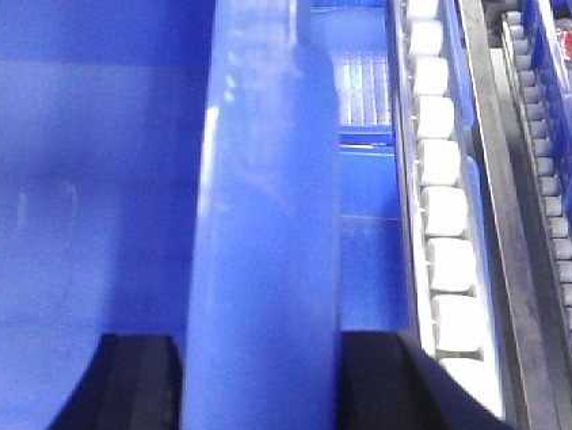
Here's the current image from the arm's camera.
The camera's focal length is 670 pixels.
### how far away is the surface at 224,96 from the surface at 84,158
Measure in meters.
0.20 m

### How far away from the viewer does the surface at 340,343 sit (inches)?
4 in

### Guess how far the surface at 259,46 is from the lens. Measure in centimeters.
11 cm

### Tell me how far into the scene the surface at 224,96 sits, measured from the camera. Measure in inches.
4 in

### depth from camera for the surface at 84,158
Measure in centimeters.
29 cm

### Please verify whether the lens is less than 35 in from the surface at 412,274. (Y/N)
Y

